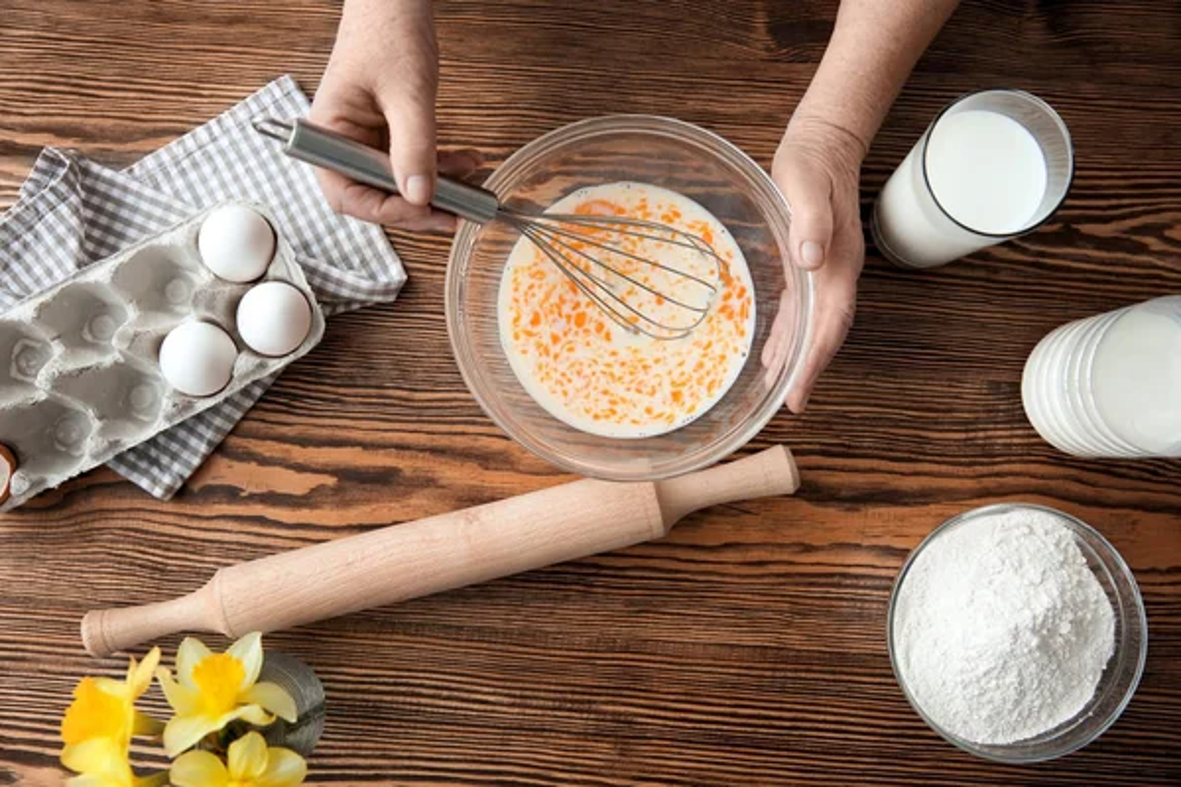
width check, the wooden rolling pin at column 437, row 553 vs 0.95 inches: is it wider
yes
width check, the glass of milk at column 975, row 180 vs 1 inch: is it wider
yes
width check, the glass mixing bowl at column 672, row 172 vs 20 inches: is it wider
no
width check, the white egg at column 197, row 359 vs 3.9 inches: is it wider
no
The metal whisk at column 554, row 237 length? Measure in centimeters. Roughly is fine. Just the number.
28
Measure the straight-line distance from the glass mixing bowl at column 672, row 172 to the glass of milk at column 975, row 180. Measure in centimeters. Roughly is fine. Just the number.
17
